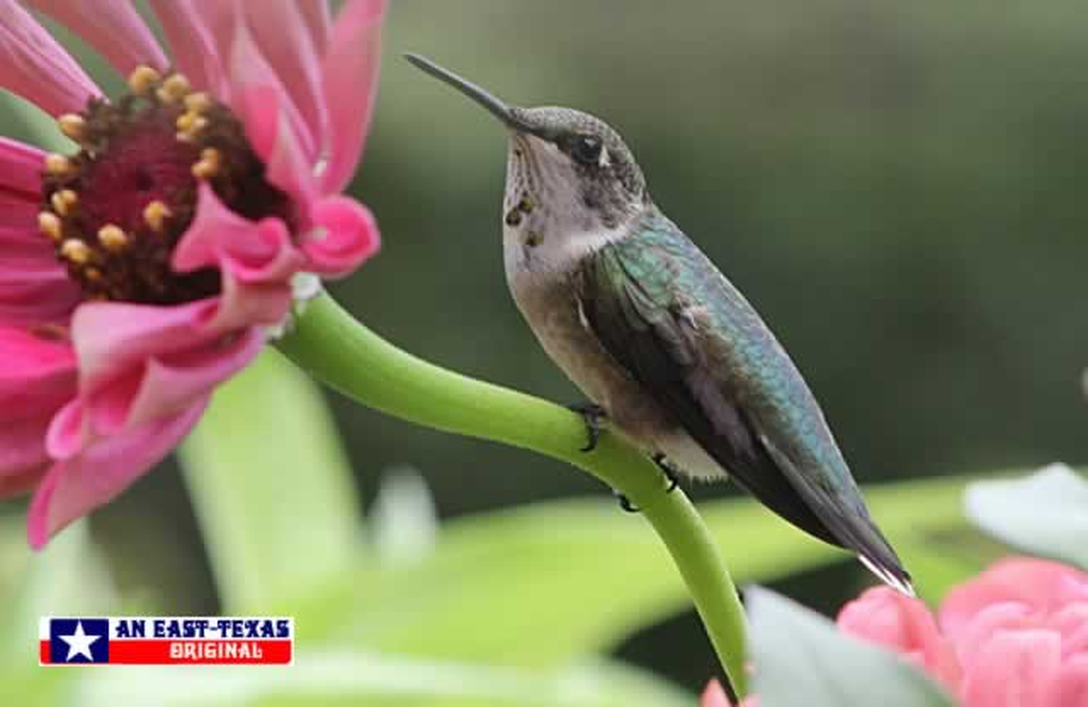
Question: Depth check: which is nearer the camera, the hummingbird or pixel (x=140, y=339)?
Answer: pixel (x=140, y=339)

Question: What's the depth to the curved green stalk (millimetres)?
Answer: 255 millimetres

Question: How far is pixel (x=4, y=429) from me, looking through this camera (millimetres)?
Answer: 257 millimetres

Question: Now find how far the curved green stalk at (x=524, y=430) is from the hummingbird at (x=662, y=330). (in millimetres)
Answer: 60 millimetres

